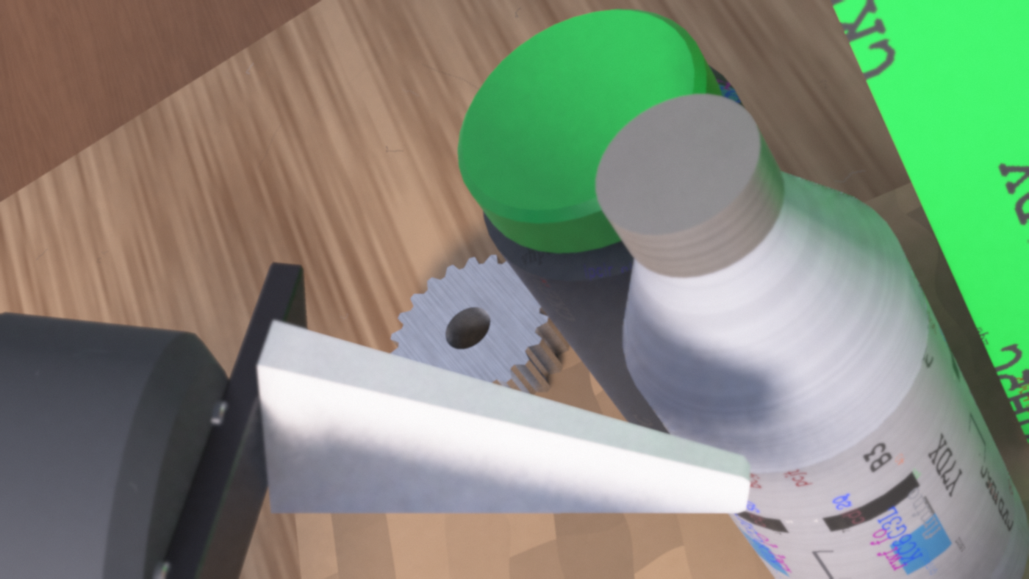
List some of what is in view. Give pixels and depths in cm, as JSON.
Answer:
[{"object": "bottle", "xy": [802, 357], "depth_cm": 32.7}]

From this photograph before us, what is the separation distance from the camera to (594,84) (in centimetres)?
40.2

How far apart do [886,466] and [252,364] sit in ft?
0.403

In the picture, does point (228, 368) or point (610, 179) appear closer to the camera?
point (610, 179)

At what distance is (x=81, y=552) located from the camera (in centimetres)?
26.0

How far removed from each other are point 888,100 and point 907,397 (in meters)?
0.055

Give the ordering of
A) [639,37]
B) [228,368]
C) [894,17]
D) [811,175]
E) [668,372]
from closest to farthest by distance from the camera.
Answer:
[894,17], [668,372], [639,37], [811,175], [228,368]

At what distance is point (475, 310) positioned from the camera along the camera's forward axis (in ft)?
1.652

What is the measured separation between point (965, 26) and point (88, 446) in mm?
162

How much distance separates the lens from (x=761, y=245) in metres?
0.320

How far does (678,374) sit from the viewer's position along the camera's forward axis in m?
0.336

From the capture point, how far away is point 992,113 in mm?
336

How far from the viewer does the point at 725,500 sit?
0.992 feet

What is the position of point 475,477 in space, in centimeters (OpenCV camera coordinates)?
(-0.6, 3.1, 30.6)

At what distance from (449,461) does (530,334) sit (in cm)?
18.5

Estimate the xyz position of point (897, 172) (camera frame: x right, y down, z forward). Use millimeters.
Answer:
(100, -31, 485)

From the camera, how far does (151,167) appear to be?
0.621 m

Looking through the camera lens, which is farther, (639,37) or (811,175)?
(811,175)
